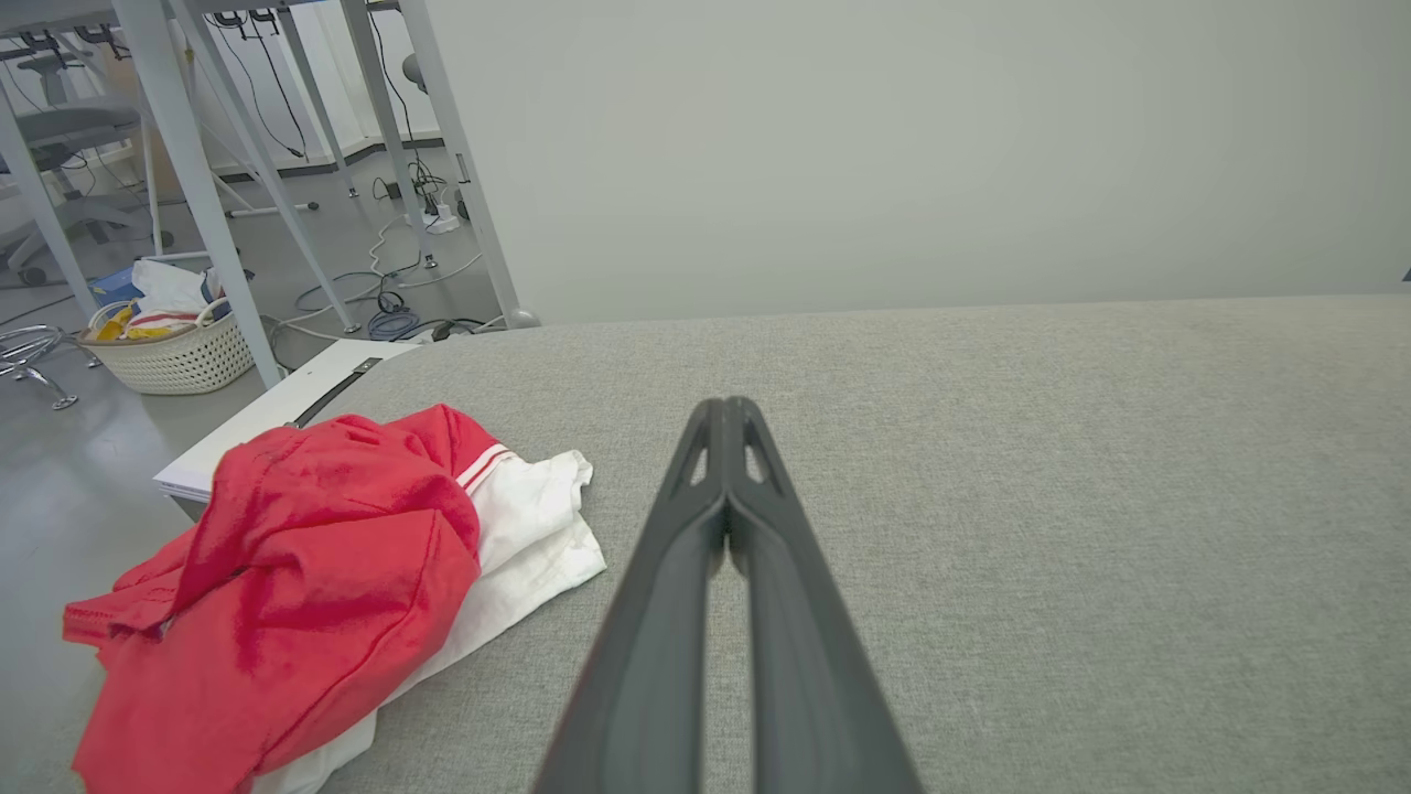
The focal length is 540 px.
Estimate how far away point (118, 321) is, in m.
1.08
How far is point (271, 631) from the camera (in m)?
0.19
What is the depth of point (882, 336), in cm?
41.5
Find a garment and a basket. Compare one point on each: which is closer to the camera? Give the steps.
Garment: at (261, 632), depth ~ 18.4 cm
Basket: at (183, 362), depth ~ 103.3 cm
Depths: 18.4 < 103.3
Closer: garment
